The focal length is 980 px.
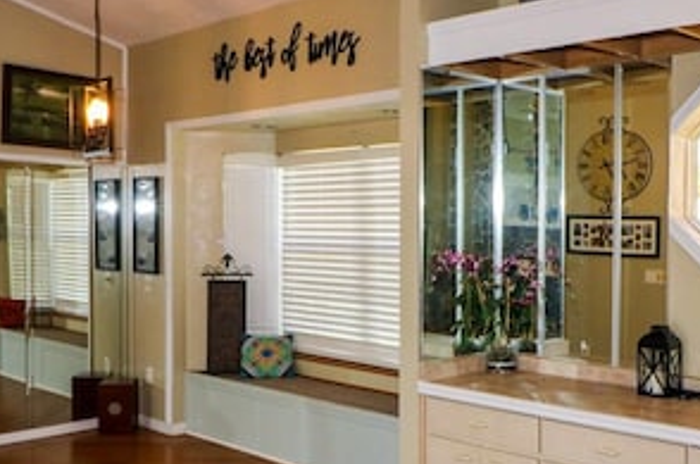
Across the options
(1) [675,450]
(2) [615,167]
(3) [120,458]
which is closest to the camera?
(1) [675,450]

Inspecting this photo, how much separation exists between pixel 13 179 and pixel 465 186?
3863 mm

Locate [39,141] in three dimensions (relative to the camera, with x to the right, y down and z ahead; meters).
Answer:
(-2.25, -0.64, 7.31)

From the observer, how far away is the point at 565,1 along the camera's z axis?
12.5 feet

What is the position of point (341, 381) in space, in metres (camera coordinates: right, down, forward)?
(-0.06, 1.02, 6.59)

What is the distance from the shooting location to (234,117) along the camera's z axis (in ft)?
22.2

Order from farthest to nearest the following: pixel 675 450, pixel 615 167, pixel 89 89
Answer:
1. pixel 89 89
2. pixel 615 167
3. pixel 675 450

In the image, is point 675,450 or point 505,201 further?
point 505,201

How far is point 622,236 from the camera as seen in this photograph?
4.24m

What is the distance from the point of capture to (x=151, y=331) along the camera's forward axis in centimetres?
743

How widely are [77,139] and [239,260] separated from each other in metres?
1.41

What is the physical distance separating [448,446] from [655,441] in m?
1.06

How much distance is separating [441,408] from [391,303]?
2.08 metres

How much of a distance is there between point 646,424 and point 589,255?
3.56 ft

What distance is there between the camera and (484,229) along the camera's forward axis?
475 centimetres

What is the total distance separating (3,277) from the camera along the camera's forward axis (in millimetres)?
7112

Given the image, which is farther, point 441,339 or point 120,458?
point 120,458

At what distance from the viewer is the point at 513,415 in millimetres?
3976

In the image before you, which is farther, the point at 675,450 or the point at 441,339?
the point at 441,339

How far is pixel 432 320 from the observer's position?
14.8 ft

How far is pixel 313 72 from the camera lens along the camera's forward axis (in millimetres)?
6136

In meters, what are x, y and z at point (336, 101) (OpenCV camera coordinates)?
(-0.08, -0.77, 5.98)

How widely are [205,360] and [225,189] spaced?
128 centimetres
